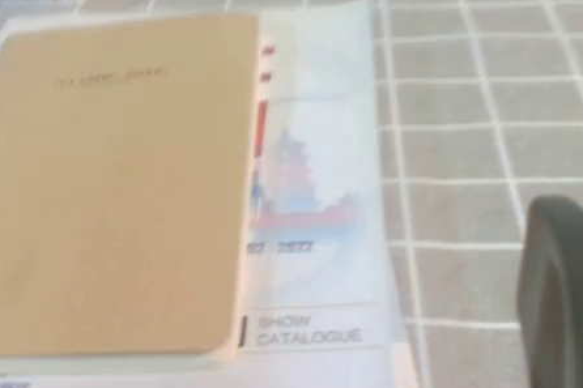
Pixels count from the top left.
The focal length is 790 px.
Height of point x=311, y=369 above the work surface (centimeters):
2.0
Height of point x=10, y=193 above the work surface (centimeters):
2.4
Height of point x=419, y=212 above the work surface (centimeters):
0.0
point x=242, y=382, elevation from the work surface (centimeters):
2.0
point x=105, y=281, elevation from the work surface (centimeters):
2.6
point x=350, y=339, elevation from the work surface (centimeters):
2.0
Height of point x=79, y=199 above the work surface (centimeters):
2.6
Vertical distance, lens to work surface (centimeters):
24.6
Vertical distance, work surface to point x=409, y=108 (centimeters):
0.0
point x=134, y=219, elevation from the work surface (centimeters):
2.6
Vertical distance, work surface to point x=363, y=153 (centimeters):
1.8
